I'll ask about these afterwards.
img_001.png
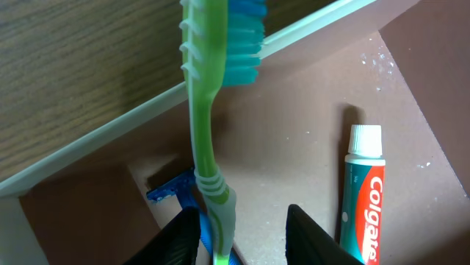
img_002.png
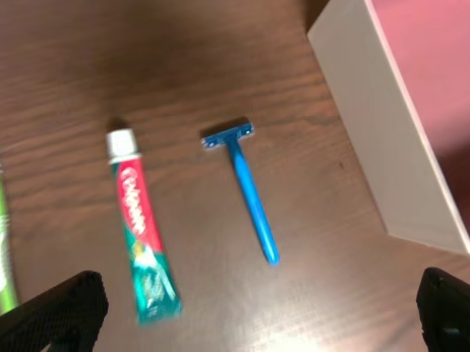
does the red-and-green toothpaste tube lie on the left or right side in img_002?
left
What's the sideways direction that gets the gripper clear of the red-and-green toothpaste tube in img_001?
left
